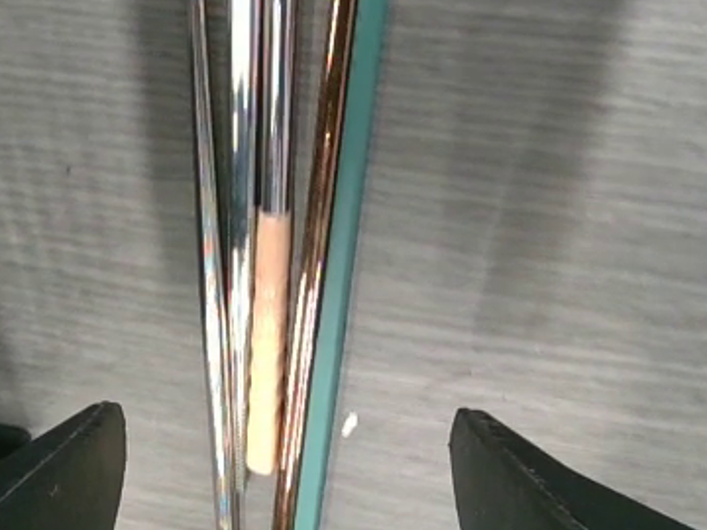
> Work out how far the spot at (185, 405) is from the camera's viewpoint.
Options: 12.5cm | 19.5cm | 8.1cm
19.5cm
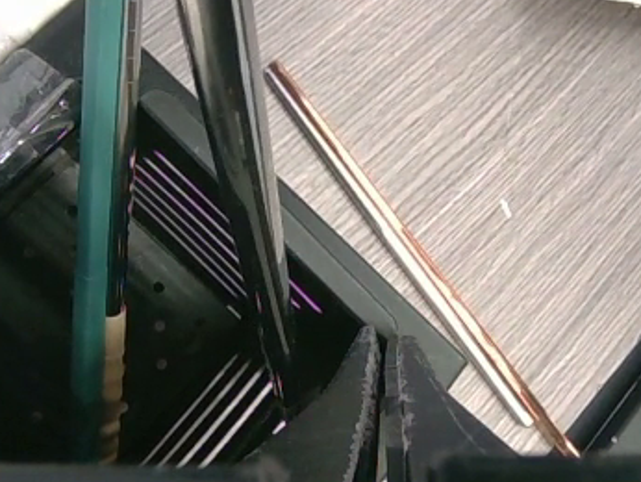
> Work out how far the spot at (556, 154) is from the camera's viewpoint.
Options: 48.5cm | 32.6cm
32.6cm
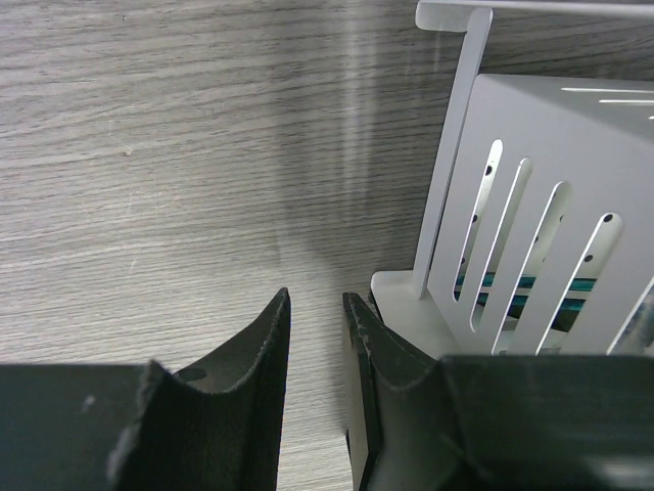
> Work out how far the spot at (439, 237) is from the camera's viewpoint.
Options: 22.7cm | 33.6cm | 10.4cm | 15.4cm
15.4cm
